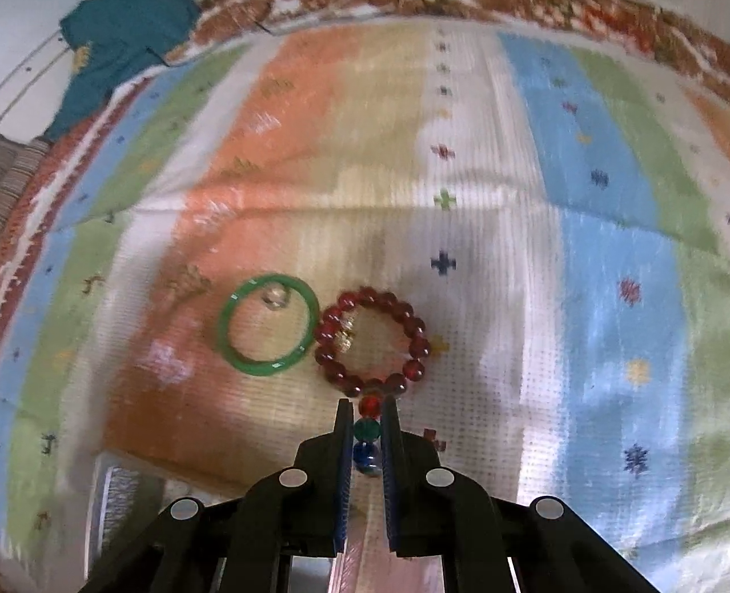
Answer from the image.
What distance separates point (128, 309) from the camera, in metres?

Roughly 0.249 metres from the viewpoint.

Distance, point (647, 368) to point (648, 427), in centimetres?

Estimated: 4.0 centimetres.

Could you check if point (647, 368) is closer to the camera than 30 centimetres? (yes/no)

Yes.

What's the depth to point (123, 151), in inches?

Its depth is about 15.1 inches.

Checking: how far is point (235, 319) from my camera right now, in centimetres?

Close to 23.5 centimetres.

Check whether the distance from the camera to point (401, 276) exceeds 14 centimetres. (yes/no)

Yes.

